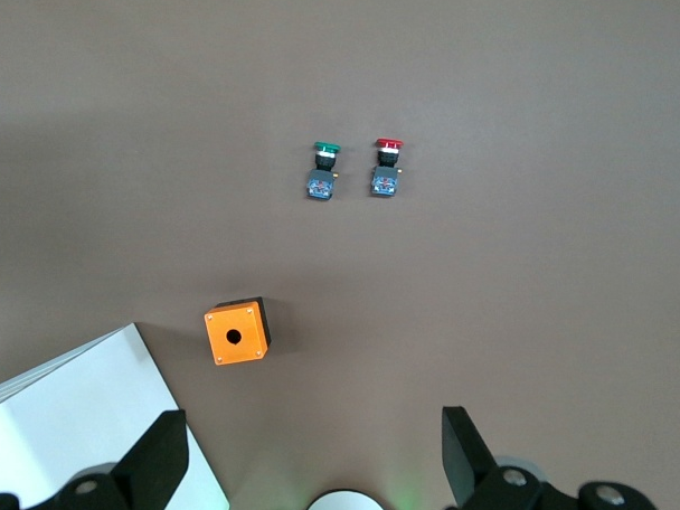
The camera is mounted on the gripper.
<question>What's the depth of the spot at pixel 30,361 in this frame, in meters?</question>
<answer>0.701 meters</answer>
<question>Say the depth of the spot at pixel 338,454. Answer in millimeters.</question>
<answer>708 millimeters</answer>
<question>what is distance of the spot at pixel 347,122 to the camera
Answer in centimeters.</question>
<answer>62.7 centimeters</answer>
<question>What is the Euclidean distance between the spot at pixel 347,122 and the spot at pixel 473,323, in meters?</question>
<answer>0.358 meters</answer>
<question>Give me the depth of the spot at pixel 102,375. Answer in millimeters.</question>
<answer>558 millimeters</answer>
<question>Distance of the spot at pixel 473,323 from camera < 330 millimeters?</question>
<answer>nope</answer>
